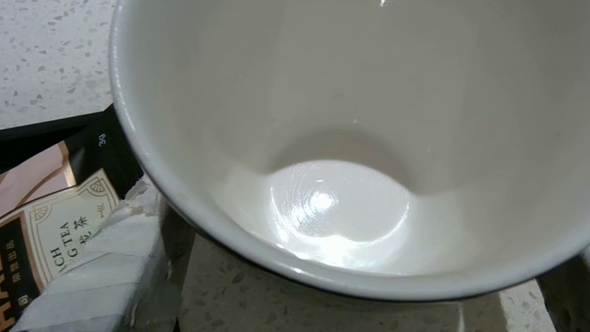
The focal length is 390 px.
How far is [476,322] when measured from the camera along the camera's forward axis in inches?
5.25

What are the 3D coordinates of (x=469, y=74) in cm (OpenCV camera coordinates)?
(4.9, -2.6, 10.7)

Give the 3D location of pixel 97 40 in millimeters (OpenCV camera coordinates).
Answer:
(-89, -56, 182)

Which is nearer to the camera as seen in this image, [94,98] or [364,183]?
[364,183]

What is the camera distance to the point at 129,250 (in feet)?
0.252

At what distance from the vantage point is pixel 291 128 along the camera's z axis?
133 mm

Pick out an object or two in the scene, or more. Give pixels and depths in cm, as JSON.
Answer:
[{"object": "mug", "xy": [380, 118], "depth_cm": 13.4}]

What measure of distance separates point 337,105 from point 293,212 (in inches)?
1.55

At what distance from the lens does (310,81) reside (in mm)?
126

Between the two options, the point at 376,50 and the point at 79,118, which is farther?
the point at 79,118

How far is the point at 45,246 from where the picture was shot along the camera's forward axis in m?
0.129

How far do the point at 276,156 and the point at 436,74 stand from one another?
0.058 m

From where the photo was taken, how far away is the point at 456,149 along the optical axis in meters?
0.117

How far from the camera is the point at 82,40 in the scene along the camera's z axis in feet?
0.599

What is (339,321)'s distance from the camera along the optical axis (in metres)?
0.134

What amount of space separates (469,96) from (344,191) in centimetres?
5.1

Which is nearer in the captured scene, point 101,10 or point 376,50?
point 376,50

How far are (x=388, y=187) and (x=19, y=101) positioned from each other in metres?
0.154
